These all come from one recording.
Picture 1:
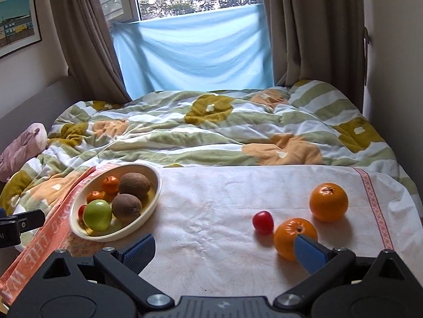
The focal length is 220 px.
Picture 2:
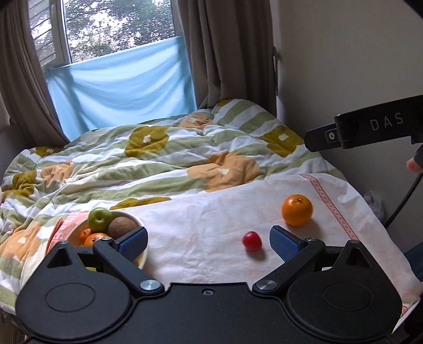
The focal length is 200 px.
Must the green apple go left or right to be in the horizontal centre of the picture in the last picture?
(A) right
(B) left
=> A
